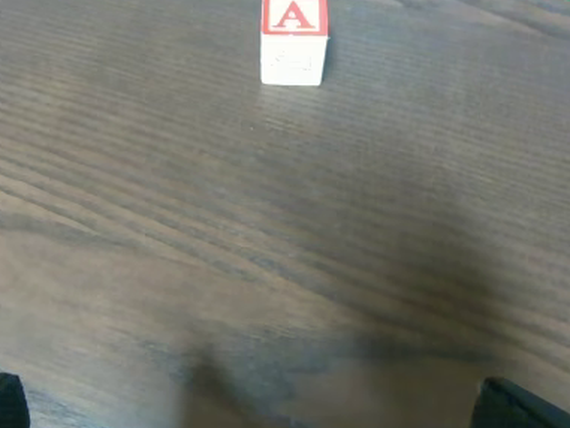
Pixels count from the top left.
**Of the spot at pixel (x=497, y=361) and the spot at pixel (x=120, y=139), which is a longer way from the camera?**
The spot at pixel (x=120, y=139).

**Give me the direct distance from the spot at pixel (x=341, y=346) to the spot at pixel (x=120, y=139). (Unit: cm)**
Roughly 13.6 centimeters.

**What is the distance between the camera and the spot at pixel (x=494, y=359)? (Unit: cm)**
Roughly 18.4 centimeters.

**Of the spot at pixel (x=413, y=5) and the spot at pixel (x=346, y=349), which has the smaller depth?**
The spot at pixel (x=346, y=349).

**Distance of the spot at pixel (x=156, y=65) from the lens? (Unit: cm)**
Roughly 24.8 centimeters.

